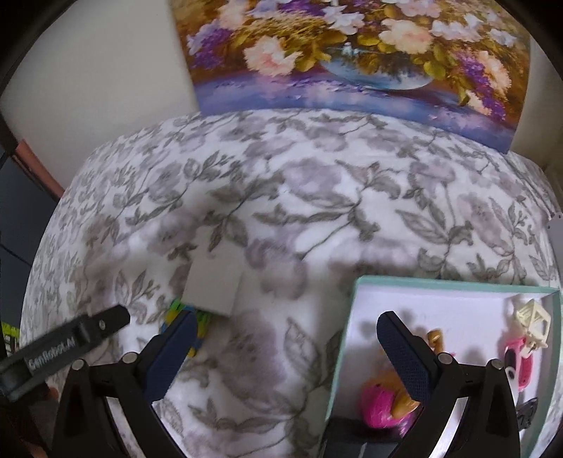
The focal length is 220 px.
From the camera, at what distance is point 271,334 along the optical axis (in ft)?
0.529

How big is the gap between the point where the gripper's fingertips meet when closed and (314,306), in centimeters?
4.5

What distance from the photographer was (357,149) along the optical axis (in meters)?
0.233

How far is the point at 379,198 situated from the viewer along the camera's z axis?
0.200 m

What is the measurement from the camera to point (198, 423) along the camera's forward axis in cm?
13.1

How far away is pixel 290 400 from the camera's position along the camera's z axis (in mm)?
136

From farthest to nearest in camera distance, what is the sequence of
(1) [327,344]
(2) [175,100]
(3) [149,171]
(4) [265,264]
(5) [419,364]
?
(2) [175,100]
(3) [149,171]
(4) [265,264]
(1) [327,344]
(5) [419,364]

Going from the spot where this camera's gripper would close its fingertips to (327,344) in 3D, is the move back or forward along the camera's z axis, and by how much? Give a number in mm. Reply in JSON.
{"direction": "forward", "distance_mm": 23}

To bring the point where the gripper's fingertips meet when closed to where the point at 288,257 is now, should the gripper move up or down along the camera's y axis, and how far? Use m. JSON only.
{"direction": "up", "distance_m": 0.029}

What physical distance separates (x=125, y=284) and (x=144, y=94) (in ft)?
1.480

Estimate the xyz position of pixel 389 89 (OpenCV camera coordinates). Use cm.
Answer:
(15.3, -23.3, 22.6)

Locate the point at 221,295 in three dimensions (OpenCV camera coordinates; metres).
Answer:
(-0.049, 0.036, 0.157)

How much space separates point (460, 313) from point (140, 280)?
32.1cm

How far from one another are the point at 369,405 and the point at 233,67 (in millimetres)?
430

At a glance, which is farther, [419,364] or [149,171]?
[149,171]

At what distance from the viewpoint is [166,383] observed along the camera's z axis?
66 mm

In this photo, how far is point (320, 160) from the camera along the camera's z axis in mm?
231

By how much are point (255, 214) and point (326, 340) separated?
0.133 meters

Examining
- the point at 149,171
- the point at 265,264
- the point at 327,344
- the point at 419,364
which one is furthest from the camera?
the point at 149,171

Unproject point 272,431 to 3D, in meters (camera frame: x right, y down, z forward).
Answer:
(-0.010, 0.144, 0.126)

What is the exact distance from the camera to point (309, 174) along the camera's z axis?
0.695 feet

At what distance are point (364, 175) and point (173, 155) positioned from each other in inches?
11.18

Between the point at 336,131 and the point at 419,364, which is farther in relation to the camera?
the point at 336,131

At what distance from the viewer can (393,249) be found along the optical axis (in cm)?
17.2

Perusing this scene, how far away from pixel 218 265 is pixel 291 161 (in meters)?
0.148

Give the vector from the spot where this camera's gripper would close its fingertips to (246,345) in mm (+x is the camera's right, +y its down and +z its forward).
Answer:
(-33, 41, 31)

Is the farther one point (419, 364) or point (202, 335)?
point (202, 335)
